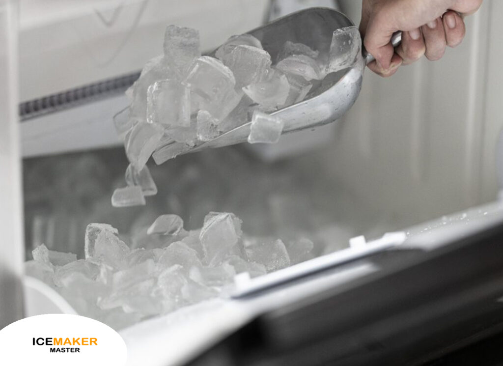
Operator: the camera and the stainless steel scoop located at (318, 98) more than 600 mm apart?
(A) Yes
(B) No
Robot: (A) Yes
Operator: how far away is the ice scoop handle from the camera in this shot
(A) 418 mm
(B) 96 mm
(C) 200 mm
(D) 873 mm
Robot: (D) 873 mm
Operator: Give me the depth of the point at (386, 161).
(A) 554 mm
(B) 1154 mm
Robot: (B) 1154 mm
Operator: Distance from the ice scoop handle located at (394, 42) to the point at (120, 76)?
(A) 663 mm
(B) 316 mm
(C) 1393 mm
Robot: (B) 316 mm
